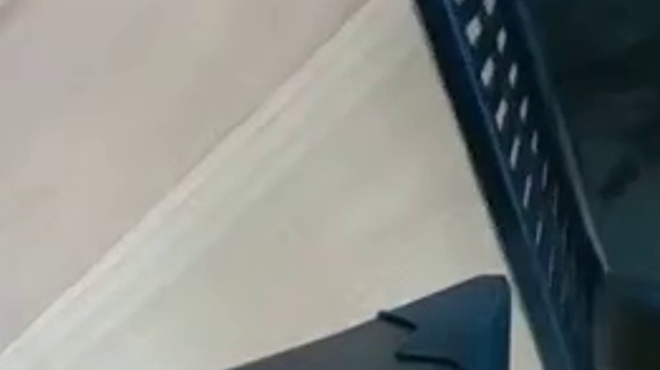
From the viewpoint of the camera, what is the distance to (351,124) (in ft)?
0.59

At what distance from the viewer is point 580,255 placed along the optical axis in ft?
0.56

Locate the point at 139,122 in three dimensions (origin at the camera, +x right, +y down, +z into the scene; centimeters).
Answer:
(-4.0, -1.4, 18.5)

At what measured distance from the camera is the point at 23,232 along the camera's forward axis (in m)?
0.20

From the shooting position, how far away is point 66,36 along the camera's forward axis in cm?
18.1

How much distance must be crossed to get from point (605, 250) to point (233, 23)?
9.6cm

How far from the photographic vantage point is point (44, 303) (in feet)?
0.66

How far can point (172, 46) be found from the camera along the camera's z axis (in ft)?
0.59

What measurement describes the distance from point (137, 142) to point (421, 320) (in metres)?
0.12

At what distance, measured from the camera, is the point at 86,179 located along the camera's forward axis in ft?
0.63

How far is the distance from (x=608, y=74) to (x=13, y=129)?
0.13 m

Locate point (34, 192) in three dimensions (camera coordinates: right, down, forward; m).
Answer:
(-0.064, 0.002, 0.193)

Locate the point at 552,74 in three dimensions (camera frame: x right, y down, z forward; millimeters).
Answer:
(48, -24, 169)

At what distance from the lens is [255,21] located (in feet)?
0.58

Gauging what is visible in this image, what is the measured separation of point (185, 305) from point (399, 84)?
7.3 centimetres

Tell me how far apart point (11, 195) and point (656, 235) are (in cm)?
14.5

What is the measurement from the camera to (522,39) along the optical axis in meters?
0.17
